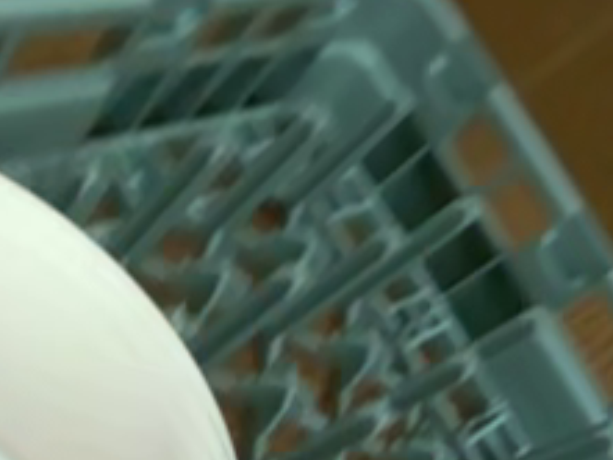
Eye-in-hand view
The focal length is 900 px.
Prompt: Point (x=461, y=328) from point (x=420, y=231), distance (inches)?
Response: 2.0 in.

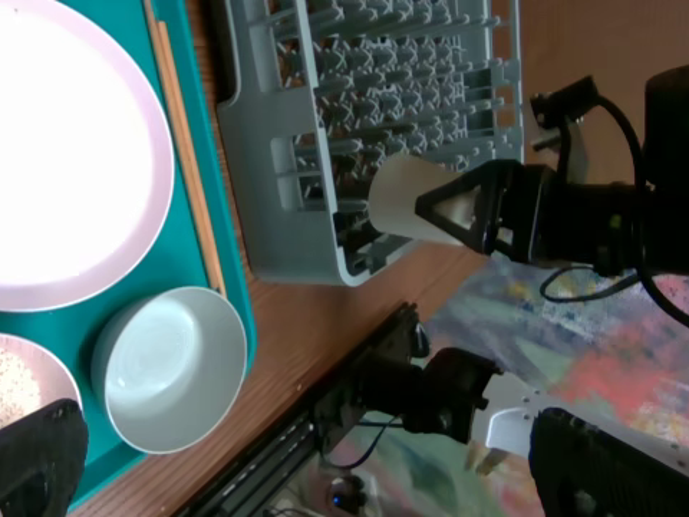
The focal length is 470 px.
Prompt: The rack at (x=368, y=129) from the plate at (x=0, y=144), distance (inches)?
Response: 14.8 in.

